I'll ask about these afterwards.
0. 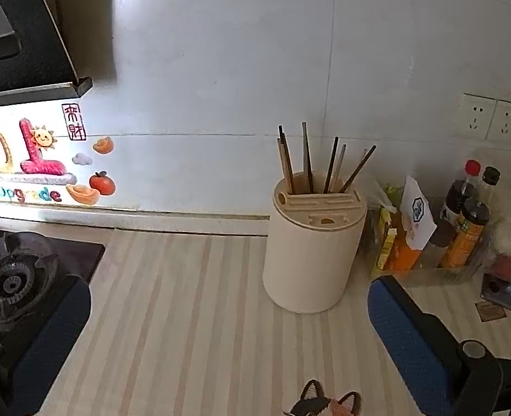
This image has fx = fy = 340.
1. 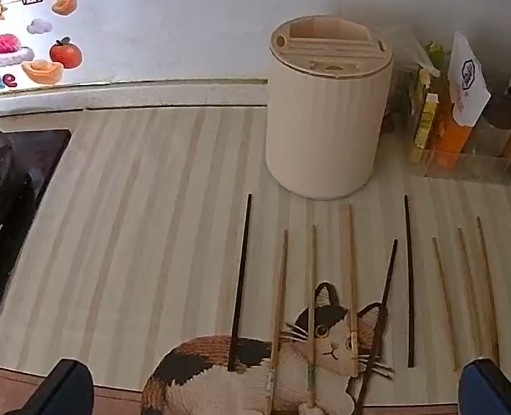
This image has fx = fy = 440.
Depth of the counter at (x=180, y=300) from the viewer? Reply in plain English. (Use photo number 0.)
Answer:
Along the camera's viewing axis, the counter at (x=180, y=300) is 549 mm out.
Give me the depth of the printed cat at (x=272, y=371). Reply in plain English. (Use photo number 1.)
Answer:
The picture puts the printed cat at (x=272, y=371) at a depth of 410 mm.
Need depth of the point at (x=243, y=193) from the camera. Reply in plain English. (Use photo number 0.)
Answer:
Seen from the camera, the point at (x=243, y=193) lies at a depth of 638 mm.
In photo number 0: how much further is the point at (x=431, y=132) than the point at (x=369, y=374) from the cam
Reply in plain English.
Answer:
Compared with the point at (x=369, y=374), the point at (x=431, y=132) is farther from the lens by 108 mm.
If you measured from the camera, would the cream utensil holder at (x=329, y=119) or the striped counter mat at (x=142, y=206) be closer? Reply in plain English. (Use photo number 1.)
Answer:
Comparing the cream utensil holder at (x=329, y=119) with the striped counter mat at (x=142, y=206), the nearer to the camera is the cream utensil holder.
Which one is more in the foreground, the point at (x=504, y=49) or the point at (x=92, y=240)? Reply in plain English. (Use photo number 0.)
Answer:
Checking the point at (x=504, y=49) against the point at (x=92, y=240), the one with less depth is the point at (x=504, y=49).
